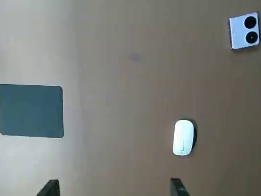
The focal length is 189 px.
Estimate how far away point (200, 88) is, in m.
0.560
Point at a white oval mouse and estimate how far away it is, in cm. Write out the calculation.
Position in the image: (183, 137)
Edge pixels: (182, 155), (185, 119)
Span in the image = √((185 − 182)² + (155 − 119)²) = 36 px
Physical span ≈ 11.2 cm
Depth = focal length × physical span ÷ span in the image = 189 × 11.2 ÷ 36 = 58.8 cm
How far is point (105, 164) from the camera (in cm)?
61.1
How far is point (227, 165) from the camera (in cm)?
59.6
